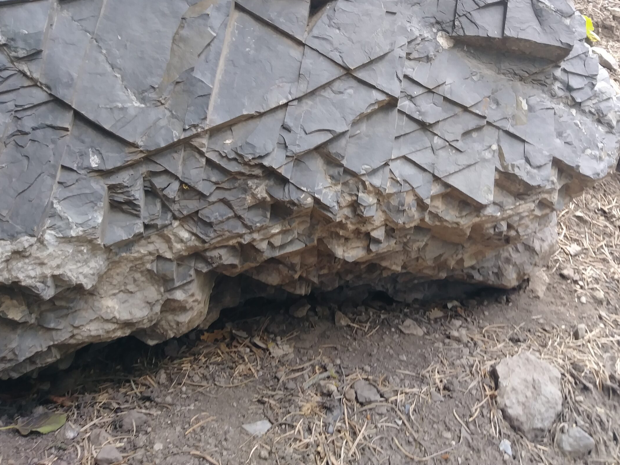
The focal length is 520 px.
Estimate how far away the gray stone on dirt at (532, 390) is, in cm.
68.4
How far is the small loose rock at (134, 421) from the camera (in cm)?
64.4
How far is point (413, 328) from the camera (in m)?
0.813
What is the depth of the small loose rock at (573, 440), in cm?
64.9
